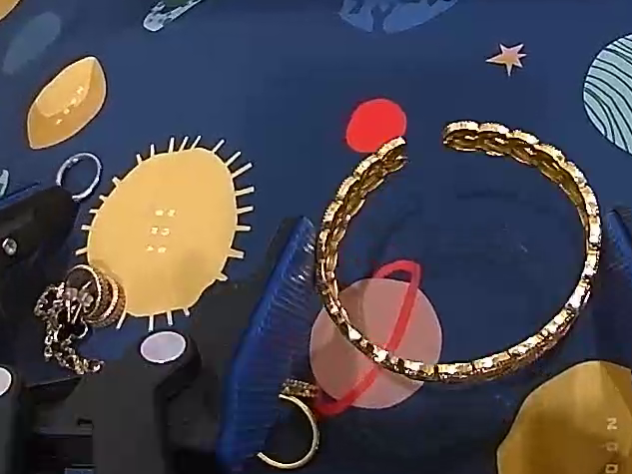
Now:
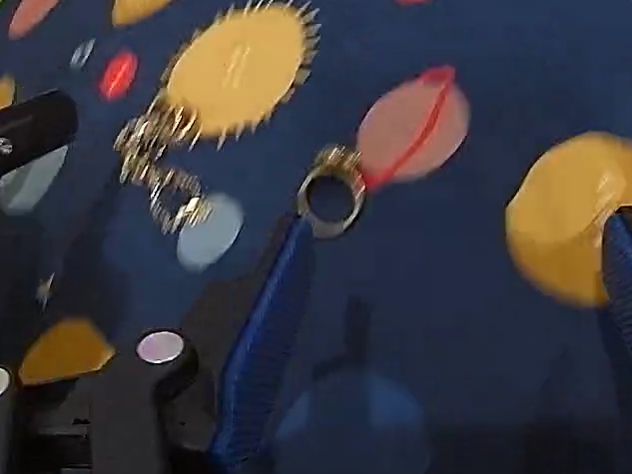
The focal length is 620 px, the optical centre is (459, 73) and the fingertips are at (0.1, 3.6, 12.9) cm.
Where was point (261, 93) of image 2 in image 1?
[190, 272]
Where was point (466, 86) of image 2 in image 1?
[435, 292]
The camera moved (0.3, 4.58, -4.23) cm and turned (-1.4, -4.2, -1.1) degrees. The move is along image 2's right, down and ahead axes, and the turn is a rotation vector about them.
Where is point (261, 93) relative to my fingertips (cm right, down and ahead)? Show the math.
Match in image 1: (190, 272)
Lens distortion: too large to triangulate
Depth by eye ≈ 21.4 cm
Right of the camera ≈ -7.1 cm
Down from the camera ≈ 0.7 cm
From the fingertips = (right, down, depth) - fingertips = (-7.1, 0.7, 21.4) - (0.1, 3.6, 12.9) = (-7.2, -2.9, 8.5) cm
Between the fingers? no
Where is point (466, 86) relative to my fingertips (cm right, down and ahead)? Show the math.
Match in image 1: (435, 292)
Lens distortion: small
Corrected for the turn = (435, 292) rotated by (1.4, 4.2, 1.1) degrees = (476, 275)
Shift in y = 275 - 86 = 189 px
Pixels from centre = 275 - 73 = 202 px
Depth = (focal length × move down - pixels from centre × move ahead) / shift = (620 × 4.58 - 202 × (-4.23)) / 189 = (2839.6 - (-854.46)) / 189 = 3694.06 / 189 = 19.5 cm
Right of the camera = (x - centre x) × depth / focal length = (466 - 459) × 19.5 / 620 = 0.2 cm
Down from the camera = (y - centre y) × depth / focal length = (86 - 73) × 19.5 / 620 = 0.4 cm
From the fingertips = (right, down, depth) - fingertips = (0.2, 0.4, 19.5) - (0.1, 3.6, 12.9) = (0.1, -3.2, 6.6) cm
Between the fingers? no
